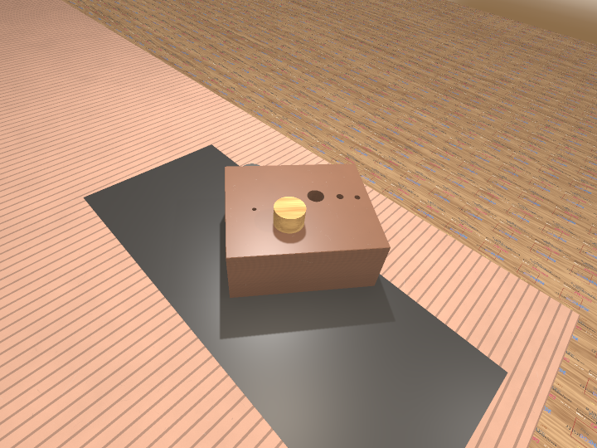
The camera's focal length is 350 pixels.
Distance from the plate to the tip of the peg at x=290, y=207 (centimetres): 2.1
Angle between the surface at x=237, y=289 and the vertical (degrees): 0
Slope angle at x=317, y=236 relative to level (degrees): 0
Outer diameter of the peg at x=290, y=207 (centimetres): 3.4
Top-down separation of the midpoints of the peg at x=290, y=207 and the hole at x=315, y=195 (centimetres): 5.4
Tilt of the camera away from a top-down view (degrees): 44
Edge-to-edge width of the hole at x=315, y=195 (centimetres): 2.0
